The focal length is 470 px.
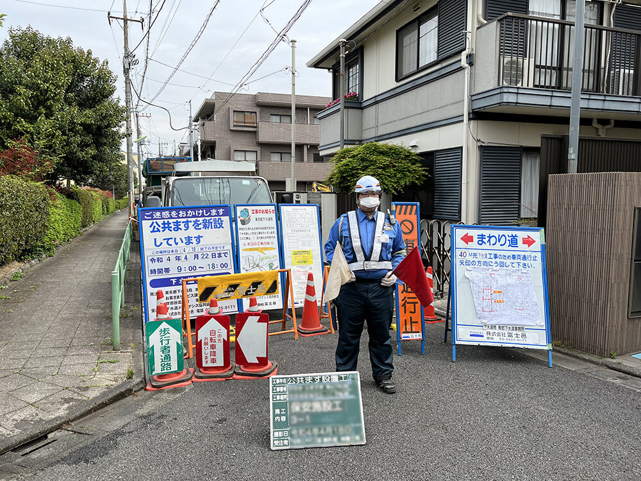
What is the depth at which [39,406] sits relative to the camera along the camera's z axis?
4121 millimetres

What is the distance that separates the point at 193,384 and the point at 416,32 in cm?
1007

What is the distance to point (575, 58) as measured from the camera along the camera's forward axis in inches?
264

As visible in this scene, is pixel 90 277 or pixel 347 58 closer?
pixel 90 277

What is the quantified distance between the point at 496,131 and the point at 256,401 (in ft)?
24.9

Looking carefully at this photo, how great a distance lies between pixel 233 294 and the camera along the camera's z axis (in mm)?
6016

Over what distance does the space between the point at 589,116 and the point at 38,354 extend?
35.3 ft

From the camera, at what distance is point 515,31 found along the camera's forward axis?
8727mm

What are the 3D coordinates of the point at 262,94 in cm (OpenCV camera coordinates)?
(-450, -1130, 3625)

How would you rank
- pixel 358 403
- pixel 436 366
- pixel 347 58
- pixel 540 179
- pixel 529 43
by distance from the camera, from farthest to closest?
pixel 347 58
pixel 529 43
pixel 540 179
pixel 436 366
pixel 358 403

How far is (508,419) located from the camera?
3.95 m

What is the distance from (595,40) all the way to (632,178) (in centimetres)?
565

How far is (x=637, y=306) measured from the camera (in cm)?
548

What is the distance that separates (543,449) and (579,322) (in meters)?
2.63

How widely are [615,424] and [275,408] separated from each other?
9.26ft

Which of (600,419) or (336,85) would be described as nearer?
(600,419)

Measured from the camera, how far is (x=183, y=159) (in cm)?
2545

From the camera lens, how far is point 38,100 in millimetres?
14633

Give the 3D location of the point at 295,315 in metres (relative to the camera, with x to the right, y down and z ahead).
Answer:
(-0.39, 1.19, 7.46)

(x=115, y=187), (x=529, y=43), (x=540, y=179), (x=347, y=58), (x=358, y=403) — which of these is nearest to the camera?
(x=358, y=403)

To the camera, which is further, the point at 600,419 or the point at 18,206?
the point at 18,206

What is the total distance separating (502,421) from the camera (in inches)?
155

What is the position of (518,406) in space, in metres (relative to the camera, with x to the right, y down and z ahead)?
(1.79, 1.49, 4.21)
